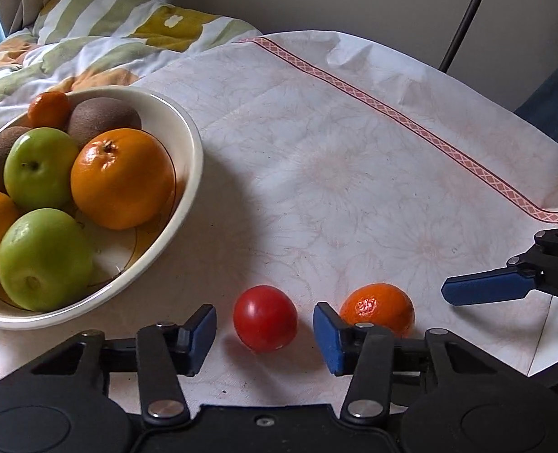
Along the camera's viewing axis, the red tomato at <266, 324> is 14.8 cm out.
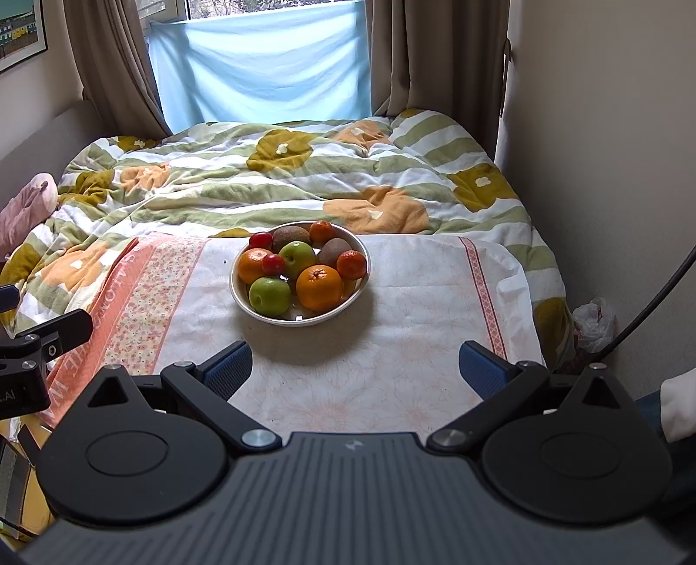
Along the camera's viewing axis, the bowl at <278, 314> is 40.8 cm out.
